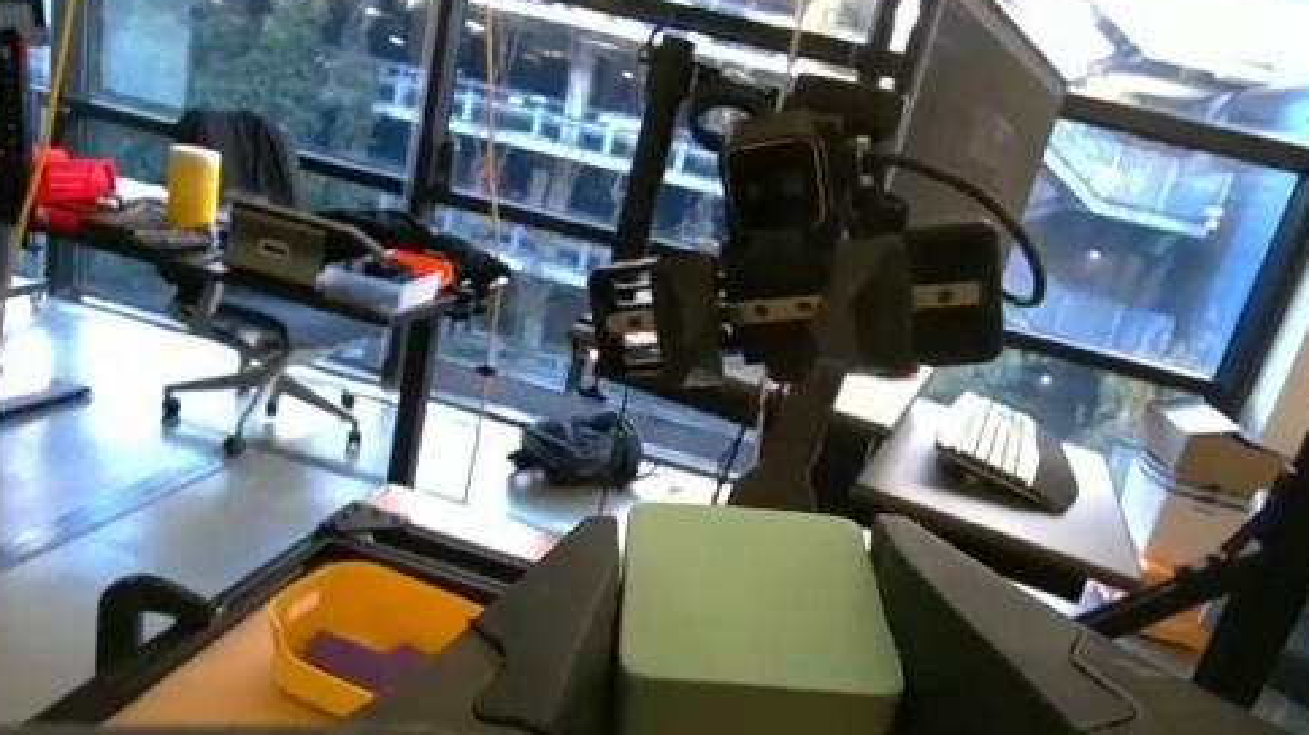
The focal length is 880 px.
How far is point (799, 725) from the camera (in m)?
0.087
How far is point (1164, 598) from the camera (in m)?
0.648
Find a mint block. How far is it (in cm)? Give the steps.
Location: (753, 685)
Edge pixels: (617, 678), (897, 697)
Span in the image = √((897 − 617)² + (697 − 678)²) = 281 px
Actual span ≈ 2.8 cm
Depth = focal length × actual span / span in the image = 880 × 2.8 / 281 = 8.8 cm
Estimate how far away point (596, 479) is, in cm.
333.3
